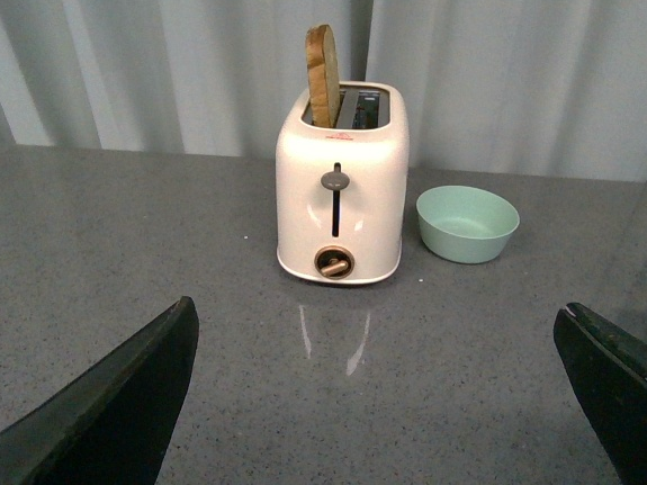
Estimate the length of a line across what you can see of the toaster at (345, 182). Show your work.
Physical size ~ 12.2 cm
Opposite edges: (275, 179), (405, 185)
Size in pixels = sqrt((405 - 275)**2 + (185 - 179)**2) = 130 px
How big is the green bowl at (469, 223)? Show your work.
Physical size ~ 11.4 cm
Opposite edges: (420, 224), (518, 224)
Size in pixels = 518 - 420 = 98 px
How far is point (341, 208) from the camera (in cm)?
41.2
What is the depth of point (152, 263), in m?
0.510
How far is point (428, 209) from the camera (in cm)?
57.7
